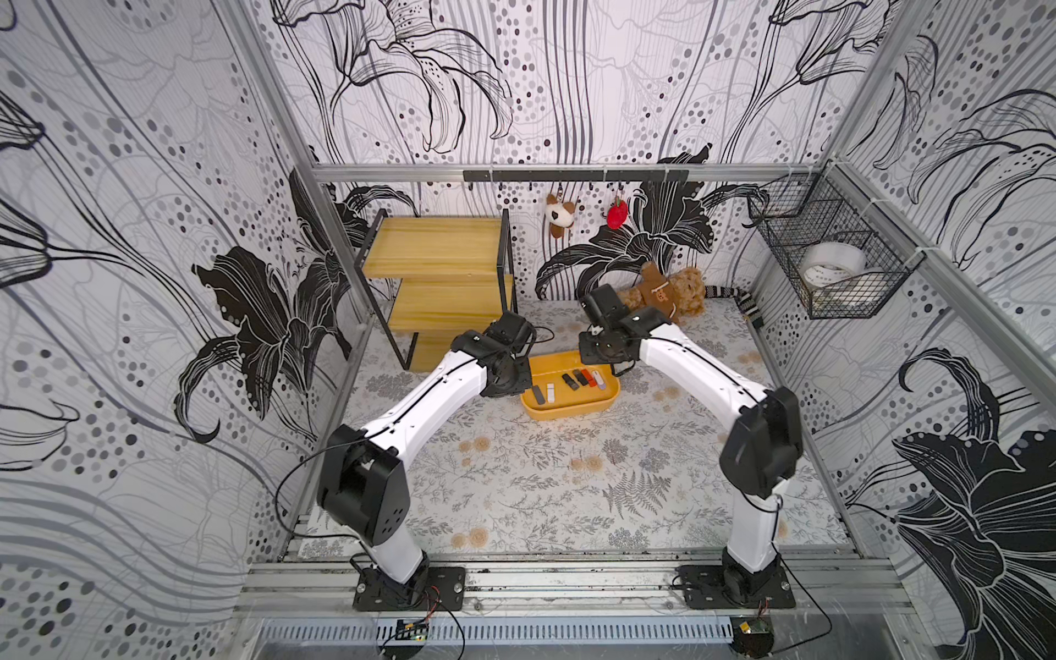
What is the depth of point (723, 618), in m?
0.726
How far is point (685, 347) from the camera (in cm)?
58.5
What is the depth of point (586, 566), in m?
0.784
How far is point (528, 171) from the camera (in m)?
0.926
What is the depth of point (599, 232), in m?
1.097
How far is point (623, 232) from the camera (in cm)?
109.7
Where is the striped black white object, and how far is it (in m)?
(711, 291), 1.223 m
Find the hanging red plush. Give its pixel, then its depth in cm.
(616, 214), 96.1 cm
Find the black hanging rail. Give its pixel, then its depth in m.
(630, 176), 0.934 m
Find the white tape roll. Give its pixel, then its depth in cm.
(827, 261), 72.6 cm
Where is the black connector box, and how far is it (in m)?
(753, 637), 0.717 m
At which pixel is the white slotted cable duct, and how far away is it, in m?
(633, 629), 0.712 m
